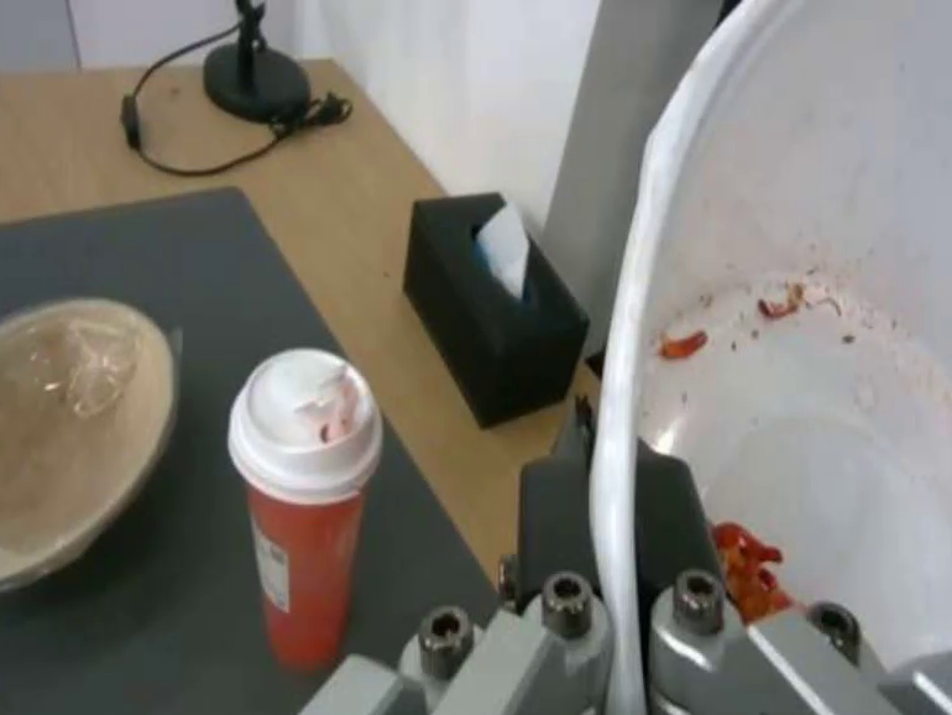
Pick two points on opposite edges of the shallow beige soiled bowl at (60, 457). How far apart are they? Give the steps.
True span ≈ 19.8 cm
Opposite edges: (60, 302), (60, 567)
Apparent span = 567 − 302 = 265 px
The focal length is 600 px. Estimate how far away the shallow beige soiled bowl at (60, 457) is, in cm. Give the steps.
Distance from the camera = focal length × true span / apparent span = 600 × 19.8 / 265 = 44.8 cm
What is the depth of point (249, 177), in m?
0.786
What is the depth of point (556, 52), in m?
0.706
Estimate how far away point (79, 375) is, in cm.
50.2
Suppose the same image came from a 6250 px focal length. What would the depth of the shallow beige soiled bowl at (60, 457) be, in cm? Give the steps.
Distance from the camera = focal length × true span / apparent span = 6250 × 19.8 / 265 = 467.0 cm
